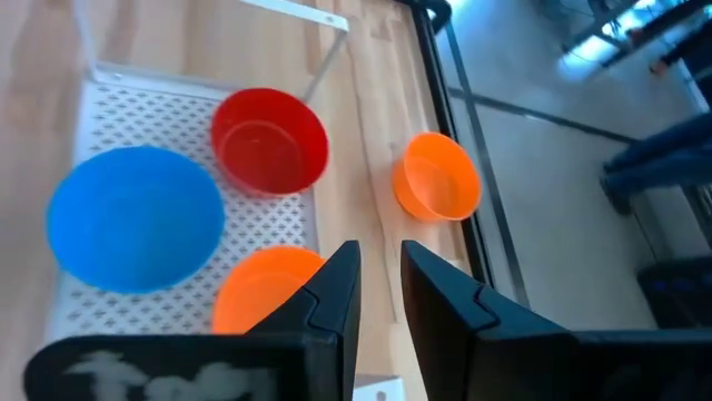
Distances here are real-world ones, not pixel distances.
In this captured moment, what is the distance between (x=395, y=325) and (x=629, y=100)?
381.9cm

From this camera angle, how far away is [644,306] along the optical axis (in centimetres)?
214.1

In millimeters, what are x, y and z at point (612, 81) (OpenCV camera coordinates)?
(2289, -1038, 3175)

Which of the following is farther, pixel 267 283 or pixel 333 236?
pixel 333 236

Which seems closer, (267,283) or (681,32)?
(267,283)

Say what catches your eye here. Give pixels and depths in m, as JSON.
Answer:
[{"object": "orange bowl", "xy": [261, 292], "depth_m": 0.339}]

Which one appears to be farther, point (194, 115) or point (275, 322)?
point (194, 115)

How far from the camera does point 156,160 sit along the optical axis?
308 mm

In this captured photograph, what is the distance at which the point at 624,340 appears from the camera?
0.035 m

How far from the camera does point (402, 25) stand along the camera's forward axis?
0.607 meters

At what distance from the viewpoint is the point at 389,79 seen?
0.541m

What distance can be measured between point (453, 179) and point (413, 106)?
129mm

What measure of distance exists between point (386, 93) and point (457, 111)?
1.616m

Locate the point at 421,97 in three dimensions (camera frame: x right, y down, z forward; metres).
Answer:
(0.104, -0.157, 0.560)

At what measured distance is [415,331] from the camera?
0.303 feet

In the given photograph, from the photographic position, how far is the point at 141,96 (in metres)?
0.360

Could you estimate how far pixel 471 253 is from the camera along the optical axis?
1.582 ft

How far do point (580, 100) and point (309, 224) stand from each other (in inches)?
120.82
